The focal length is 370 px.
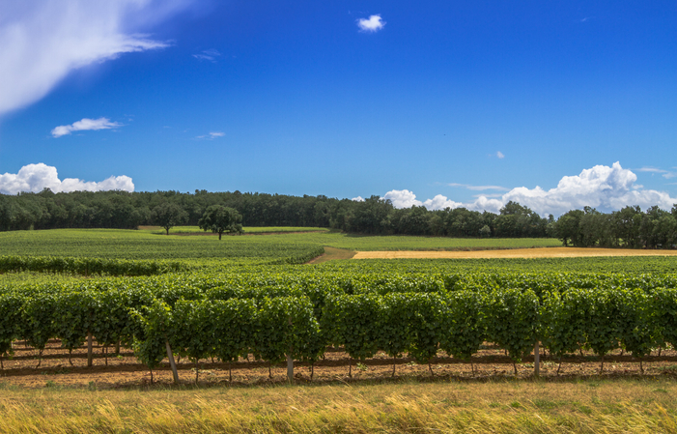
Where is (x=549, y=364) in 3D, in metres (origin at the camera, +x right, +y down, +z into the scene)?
(8.16, 5.73, 14.23)

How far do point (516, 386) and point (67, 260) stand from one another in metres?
46.2

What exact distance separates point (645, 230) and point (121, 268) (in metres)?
97.5

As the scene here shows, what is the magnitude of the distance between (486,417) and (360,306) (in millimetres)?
6355

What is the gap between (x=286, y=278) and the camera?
1938 centimetres

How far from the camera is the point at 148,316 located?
12.9m

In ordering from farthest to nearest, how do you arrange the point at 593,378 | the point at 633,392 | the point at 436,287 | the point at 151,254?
the point at 151,254
the point at 436,287
the point at 593,378
the point at 633,392

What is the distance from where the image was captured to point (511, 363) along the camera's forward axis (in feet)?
47.3

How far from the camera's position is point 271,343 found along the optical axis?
12.7 m

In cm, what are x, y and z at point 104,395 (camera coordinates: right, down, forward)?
(-638, 488, 1002)

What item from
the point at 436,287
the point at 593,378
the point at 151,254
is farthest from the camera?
the point at 151,254

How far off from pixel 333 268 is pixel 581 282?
17.4m

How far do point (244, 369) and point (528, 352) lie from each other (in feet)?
34.3

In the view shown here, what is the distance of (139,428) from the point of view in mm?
7699

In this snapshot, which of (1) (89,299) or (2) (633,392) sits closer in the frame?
(2) (633,392)

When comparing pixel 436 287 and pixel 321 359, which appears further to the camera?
pixel 436 287

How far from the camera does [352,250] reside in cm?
7738

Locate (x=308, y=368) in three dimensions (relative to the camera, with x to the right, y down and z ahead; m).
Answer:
(-1.17, 5.91, 14.32)

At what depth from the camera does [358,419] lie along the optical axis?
761 cm

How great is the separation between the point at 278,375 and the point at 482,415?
8023mm

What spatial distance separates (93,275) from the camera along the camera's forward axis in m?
39.1

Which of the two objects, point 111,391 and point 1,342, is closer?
point 111,391

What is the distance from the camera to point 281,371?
1394 centimetres
